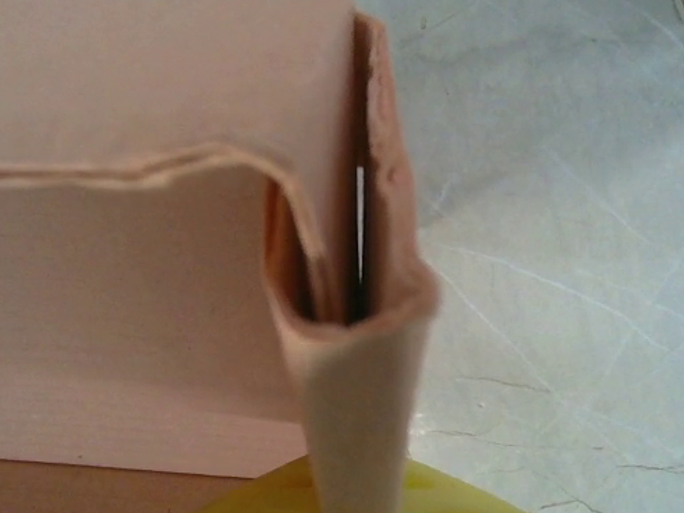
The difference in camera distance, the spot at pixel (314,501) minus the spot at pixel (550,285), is -62 mm.
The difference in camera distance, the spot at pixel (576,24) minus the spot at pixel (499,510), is 50 mm.
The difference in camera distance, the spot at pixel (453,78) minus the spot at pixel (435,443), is -24 mm.
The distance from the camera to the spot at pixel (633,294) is 135 mm.
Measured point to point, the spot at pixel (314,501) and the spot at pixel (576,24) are 110 mm apart.
